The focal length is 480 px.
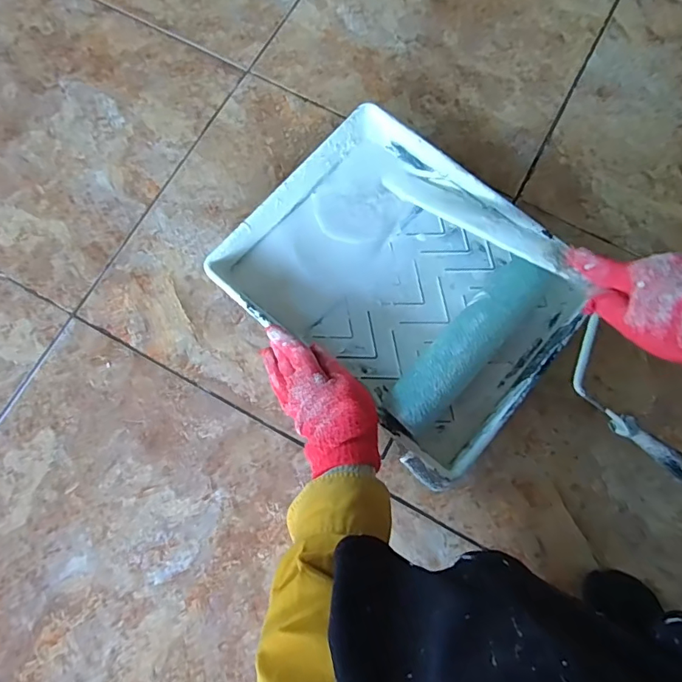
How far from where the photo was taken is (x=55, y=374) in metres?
0.561

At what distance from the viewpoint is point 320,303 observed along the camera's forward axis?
0.553 meters

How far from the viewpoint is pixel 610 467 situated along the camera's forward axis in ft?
1.771

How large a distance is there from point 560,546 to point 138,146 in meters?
0.705

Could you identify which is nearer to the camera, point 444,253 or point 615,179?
point 444,253

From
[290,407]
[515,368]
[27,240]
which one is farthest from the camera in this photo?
[27,240]

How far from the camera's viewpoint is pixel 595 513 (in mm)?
527

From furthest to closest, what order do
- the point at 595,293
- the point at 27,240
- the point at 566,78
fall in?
the point at 566,78 → the point at 27,240 → the point at 595,293

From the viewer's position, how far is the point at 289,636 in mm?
323

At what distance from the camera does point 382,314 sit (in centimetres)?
55.0

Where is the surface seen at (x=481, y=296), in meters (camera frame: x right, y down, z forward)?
(0.147, -0.046, 0.501)

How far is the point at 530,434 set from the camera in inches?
21.59

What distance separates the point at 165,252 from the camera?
1.964 ft

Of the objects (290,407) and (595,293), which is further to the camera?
(290,407)

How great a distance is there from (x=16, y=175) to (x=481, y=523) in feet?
2.354

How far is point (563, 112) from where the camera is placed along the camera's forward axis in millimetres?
652

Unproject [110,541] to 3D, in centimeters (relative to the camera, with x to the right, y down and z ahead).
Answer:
(-24.8, 21.6, 51.7)

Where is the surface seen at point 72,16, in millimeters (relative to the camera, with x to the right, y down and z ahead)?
(-385, -464, 687)

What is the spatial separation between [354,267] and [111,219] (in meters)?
0.317

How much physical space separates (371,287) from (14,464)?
44.7 centimetres

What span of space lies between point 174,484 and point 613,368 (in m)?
0.519

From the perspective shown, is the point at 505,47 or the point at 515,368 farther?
the point at 505,47

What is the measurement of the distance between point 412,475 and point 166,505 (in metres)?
0.273
